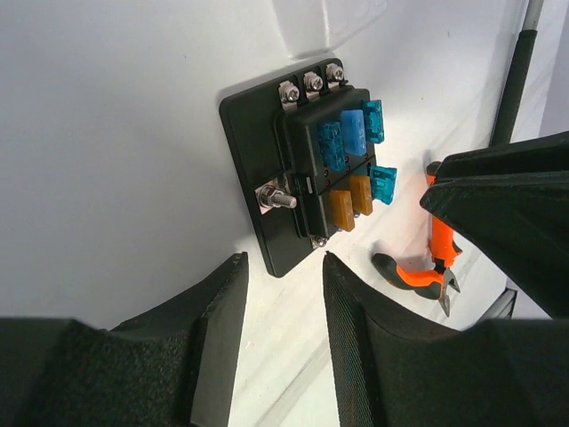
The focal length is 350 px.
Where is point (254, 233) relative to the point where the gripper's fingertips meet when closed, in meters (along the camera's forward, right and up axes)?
(0.004, -0.007, 0.010)

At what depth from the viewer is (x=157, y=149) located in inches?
4.53

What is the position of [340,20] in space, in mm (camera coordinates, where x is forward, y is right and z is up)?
(160, 26, 90)

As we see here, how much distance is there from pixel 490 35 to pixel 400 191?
0.555 ft

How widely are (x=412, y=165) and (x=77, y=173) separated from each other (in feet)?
0.678

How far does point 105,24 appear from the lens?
0.317ft

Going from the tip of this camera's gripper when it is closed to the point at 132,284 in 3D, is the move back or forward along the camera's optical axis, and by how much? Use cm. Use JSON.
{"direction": "back", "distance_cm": 3.0}

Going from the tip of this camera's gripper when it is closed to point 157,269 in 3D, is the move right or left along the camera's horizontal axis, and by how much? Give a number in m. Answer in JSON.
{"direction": "left", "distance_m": 0.039}

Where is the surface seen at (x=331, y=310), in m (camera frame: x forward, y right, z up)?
(0.114, 0.015, -0.031)

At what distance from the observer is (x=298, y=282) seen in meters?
0.184

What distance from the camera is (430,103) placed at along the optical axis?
0.241 meters

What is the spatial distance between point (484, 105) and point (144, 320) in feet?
1.113

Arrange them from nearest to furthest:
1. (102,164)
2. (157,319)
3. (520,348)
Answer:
1. (520,348)
2. (157,319)
3. (102,164)

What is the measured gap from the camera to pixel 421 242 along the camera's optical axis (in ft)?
0.927

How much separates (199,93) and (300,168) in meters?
0.049

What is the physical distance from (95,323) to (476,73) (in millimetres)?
319

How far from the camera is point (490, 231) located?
13.8cm

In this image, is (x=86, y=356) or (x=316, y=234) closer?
(x=86, y=356)

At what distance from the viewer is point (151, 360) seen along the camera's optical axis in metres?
0.048

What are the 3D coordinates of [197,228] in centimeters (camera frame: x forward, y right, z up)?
(13.3, -3.3, -0.5)

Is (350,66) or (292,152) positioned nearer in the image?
(292,152)

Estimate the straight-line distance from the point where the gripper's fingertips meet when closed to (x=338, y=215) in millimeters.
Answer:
35

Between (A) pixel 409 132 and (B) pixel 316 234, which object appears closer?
(B) pixel 316 234

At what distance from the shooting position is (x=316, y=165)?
0.142 metres

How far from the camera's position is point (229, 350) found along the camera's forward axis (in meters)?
0.106

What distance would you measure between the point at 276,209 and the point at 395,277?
0.117 metres

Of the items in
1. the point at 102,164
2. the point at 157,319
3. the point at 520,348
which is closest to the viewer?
the point at 520,348
